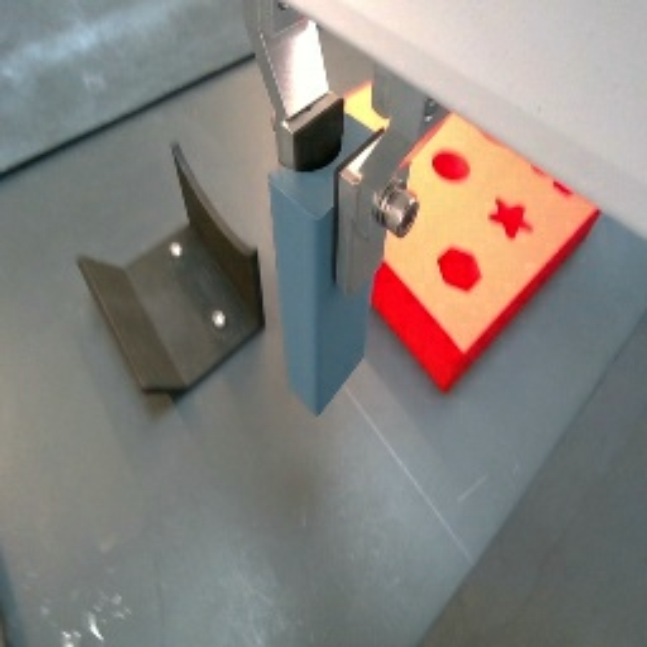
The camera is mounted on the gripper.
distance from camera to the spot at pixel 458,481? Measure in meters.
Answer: 0.291
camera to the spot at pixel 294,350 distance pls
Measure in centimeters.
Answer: 18.8
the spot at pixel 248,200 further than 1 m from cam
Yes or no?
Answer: no
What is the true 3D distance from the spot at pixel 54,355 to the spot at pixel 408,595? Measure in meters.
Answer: 0.309
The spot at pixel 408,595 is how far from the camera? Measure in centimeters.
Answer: 25.8
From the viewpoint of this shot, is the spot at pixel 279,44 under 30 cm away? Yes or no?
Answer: yes
